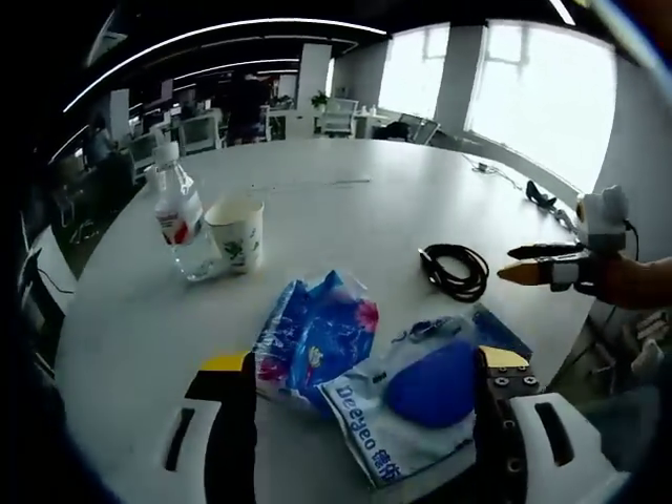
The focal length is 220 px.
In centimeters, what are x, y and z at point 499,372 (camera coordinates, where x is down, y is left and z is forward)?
(5.1, -6.4, 7.5)

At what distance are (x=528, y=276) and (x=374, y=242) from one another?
0.230 m

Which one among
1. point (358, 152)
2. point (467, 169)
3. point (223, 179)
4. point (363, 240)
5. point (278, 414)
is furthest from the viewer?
point (467, 169)

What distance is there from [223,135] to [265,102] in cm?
62.0

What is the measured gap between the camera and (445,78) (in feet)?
6.948

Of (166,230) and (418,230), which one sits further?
(418,230)

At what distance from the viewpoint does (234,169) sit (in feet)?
1.860

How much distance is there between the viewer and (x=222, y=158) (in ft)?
2.203

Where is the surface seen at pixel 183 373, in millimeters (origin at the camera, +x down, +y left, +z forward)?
(114, 173, 149)

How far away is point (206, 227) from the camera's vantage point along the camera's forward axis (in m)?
0.228

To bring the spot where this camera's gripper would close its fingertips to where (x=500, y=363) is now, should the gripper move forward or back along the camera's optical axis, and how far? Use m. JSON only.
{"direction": "back", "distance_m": 0.043}

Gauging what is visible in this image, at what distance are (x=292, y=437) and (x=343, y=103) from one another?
3433 millimetres

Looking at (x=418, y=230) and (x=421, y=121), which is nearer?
(x=418, y=230)

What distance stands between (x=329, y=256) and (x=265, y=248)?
0.097 metres

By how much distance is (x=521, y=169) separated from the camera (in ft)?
5.388

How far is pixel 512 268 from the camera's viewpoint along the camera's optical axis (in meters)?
0.198

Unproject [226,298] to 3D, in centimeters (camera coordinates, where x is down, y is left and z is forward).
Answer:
(4.7, 15.5, 23.0)

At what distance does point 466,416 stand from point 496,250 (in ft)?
1.102

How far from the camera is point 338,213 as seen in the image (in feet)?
1.329

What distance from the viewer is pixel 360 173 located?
1.948ft

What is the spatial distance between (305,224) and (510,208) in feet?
2.161

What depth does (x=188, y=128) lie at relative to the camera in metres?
1.563

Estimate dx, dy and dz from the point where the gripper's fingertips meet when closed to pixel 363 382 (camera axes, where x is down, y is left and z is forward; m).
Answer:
(0.053, -0.009, 0.041)

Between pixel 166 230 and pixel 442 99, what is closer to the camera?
pixel 166 230

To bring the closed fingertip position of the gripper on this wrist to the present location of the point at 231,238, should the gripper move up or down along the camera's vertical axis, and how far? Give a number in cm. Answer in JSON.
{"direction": "up", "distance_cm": 7.3}

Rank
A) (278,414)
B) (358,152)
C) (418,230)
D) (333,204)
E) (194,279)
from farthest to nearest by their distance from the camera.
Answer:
(358,152) → (333,204) → (418,230) → (194,279) → (278,414)

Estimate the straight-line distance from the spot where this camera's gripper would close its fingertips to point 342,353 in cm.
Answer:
8.1
